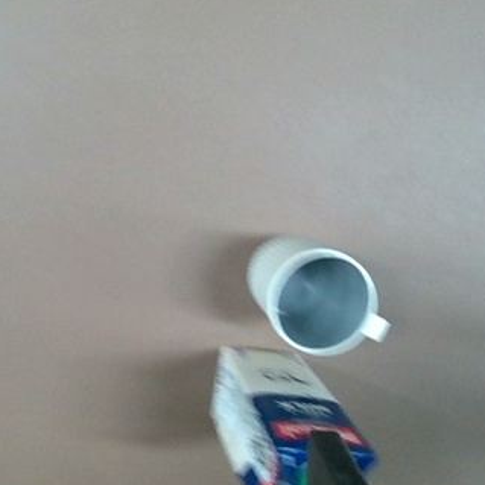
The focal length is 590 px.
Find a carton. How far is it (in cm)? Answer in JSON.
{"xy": [269, 400], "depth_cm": 43.7}
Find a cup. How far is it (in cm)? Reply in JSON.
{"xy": [313, 292], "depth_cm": 54.9}
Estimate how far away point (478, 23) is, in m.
0.527
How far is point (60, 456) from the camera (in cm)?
55.8
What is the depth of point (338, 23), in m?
0.517
